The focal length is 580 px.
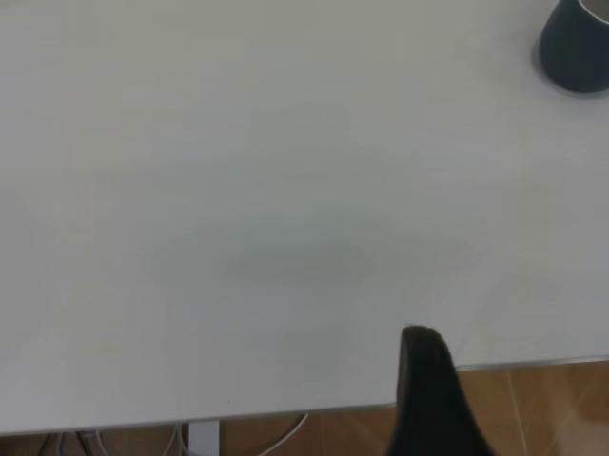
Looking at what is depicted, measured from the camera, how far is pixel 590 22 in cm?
49.4

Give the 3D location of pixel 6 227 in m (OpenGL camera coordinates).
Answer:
(-0.261, 0.006, -0.505)

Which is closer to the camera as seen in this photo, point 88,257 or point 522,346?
point 522,346

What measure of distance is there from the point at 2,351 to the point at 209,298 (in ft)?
0.537

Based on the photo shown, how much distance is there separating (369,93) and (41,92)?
316 mm

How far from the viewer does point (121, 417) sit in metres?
0.440

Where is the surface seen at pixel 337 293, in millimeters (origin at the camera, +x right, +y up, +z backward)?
(22, -48, -477)

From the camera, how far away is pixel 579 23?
1.651 feet

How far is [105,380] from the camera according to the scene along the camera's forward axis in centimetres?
45.0

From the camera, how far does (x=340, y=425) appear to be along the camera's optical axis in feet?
4.389

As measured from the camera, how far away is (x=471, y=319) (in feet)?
1.530

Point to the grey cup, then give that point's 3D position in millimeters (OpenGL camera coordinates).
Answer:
(575, 47), at (234, 166, -521)

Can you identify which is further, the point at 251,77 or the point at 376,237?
the point at 251,77

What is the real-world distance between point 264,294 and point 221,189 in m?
0.108

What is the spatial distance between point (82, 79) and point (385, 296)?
1.188ft

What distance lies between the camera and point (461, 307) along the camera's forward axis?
0.471 metres

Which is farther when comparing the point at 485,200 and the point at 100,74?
the point at 100,74

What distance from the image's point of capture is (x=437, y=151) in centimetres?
53.5
